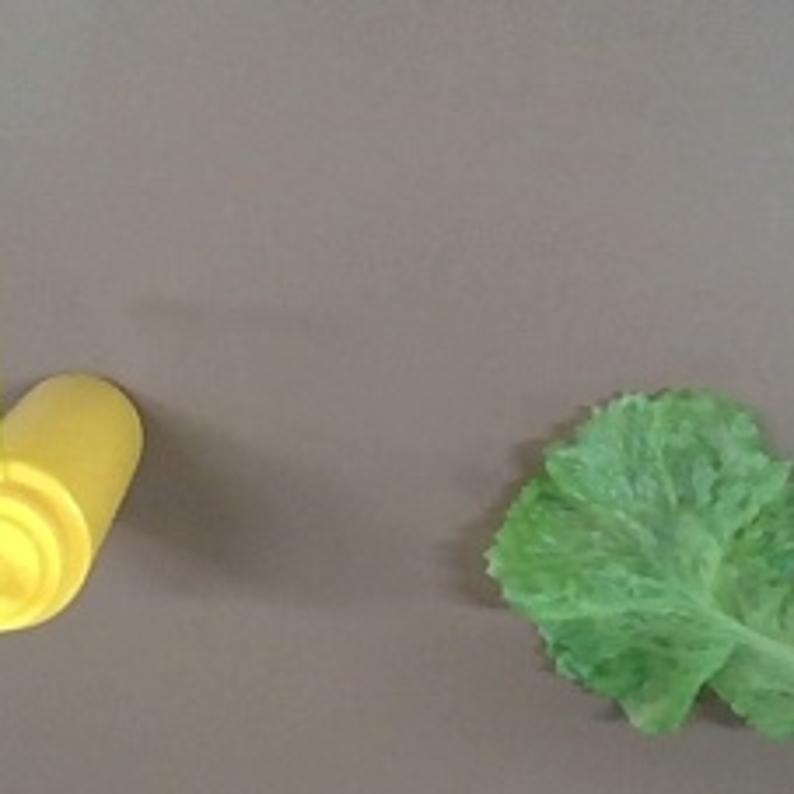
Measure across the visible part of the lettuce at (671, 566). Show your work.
Real span ≈ 13.3 cm
Endpoints: (577, 431), (788, 732)
Span in pixels = √((788 - 577)² + (732 - 431)²) = 368 px
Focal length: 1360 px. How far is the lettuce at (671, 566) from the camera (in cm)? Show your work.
Depth = focal length · real span / span in pixels = 1360 · 13.3 / 368 = 49.2 cm
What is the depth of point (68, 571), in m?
0.353
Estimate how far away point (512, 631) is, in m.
0.507
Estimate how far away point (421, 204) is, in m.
0.479
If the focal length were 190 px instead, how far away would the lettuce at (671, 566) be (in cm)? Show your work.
Depth = focal length · real span / span in pixels = 190 · 13.3 / 368 = 6.9 cm
